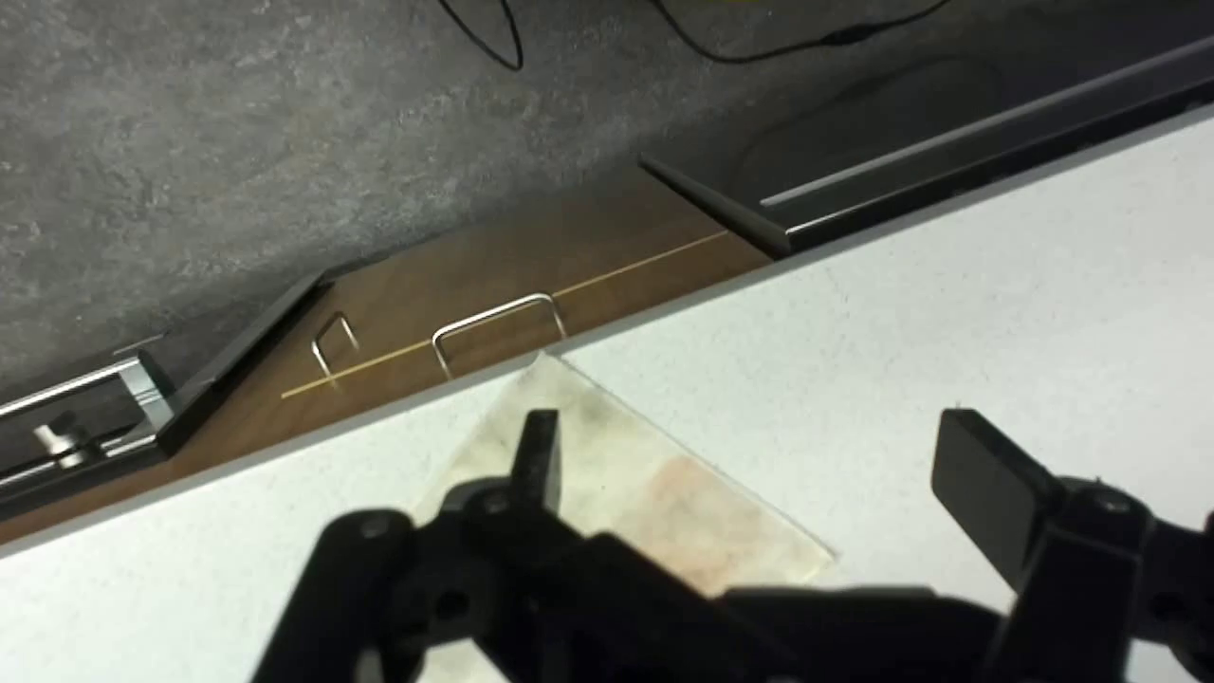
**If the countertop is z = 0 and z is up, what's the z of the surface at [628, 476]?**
0 millimeters.

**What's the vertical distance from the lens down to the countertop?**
429 millimeters.

